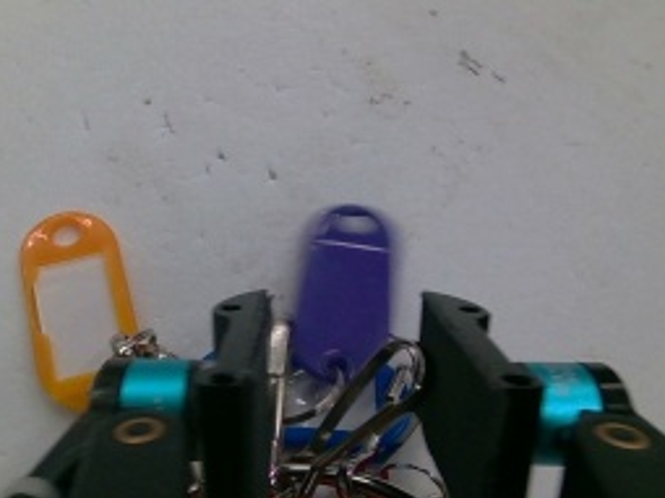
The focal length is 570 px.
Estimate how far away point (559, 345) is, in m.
0.14
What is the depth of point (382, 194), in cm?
15.0
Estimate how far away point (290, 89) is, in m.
0.16
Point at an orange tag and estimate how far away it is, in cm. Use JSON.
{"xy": [71, 267], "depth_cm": 13.1}
